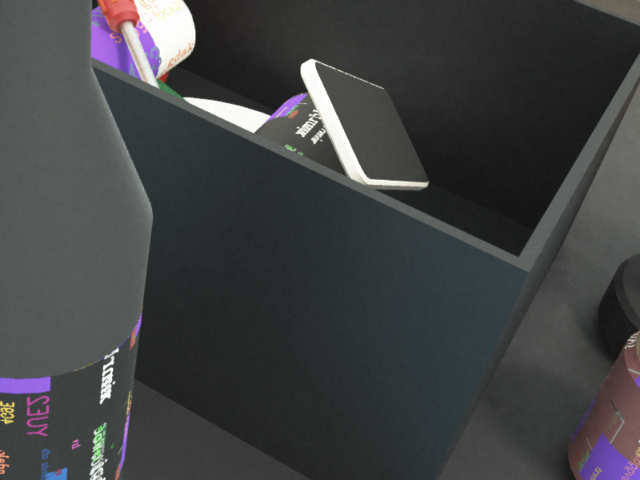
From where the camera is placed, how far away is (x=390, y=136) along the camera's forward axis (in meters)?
0.538

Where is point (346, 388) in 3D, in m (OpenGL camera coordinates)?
(0.012, -0.067, -0.412)

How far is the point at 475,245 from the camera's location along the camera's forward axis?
345 millimetres

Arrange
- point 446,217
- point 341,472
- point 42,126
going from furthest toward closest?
point 446,217
point 341,472
point 42,126

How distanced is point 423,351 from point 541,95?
295 millimetres

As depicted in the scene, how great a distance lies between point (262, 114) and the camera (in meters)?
0.680

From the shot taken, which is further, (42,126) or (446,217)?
(446,217)

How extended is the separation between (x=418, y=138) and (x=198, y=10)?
0.201 meters

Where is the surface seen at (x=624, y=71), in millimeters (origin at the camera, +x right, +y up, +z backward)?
(195, 108, -582)

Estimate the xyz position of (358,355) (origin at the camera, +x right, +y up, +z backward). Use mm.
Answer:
(17, -51, -399)

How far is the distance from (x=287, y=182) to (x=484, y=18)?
29.5 cm

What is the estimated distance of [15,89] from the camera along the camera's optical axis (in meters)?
0.239

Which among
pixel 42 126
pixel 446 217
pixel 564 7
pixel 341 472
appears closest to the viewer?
pixel 42 126

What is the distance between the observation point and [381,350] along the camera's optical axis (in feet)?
1.283

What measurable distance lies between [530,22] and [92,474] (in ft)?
1.360

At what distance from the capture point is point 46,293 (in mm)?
257

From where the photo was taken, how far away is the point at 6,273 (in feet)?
0.826

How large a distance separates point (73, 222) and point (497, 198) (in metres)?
0.460

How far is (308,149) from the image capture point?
0.506 m

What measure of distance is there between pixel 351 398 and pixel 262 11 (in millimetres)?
369

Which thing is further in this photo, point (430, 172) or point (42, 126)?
point (430, 172)

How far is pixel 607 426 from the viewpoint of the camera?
458 millimetres
